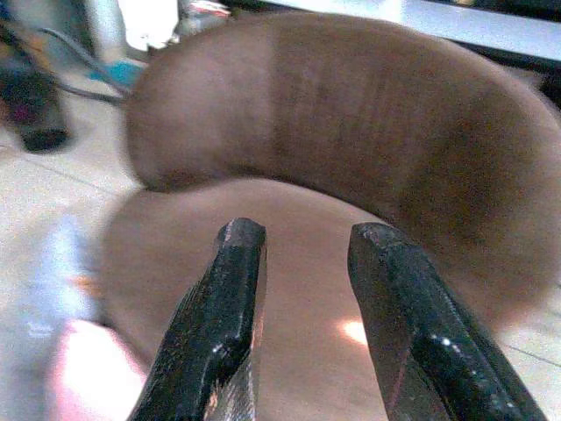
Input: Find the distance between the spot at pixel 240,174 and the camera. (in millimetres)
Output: 864mm
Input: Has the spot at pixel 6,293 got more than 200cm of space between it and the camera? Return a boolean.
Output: false
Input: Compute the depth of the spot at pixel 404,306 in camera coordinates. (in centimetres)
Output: 6.4cm
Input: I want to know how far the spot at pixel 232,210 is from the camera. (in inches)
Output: 29.3in
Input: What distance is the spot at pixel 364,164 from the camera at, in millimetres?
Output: 786mm
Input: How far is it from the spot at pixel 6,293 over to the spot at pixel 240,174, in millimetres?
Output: 711mm
